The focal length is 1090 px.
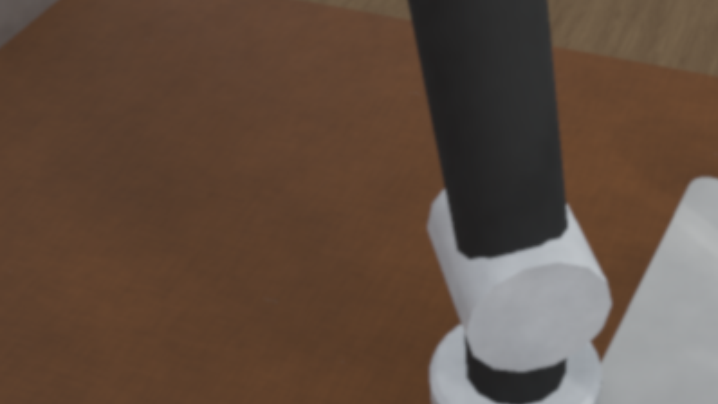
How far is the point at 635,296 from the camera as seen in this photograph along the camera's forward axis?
71.8 cm

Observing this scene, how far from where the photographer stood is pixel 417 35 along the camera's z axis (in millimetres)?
476

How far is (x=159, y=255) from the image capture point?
2.619 feet

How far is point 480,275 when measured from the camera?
540mm

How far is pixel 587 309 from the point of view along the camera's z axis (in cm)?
55.2

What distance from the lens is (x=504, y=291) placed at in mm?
532

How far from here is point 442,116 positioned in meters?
0.49

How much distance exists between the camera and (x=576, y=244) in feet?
1.79

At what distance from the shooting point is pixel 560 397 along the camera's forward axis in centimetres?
61.5
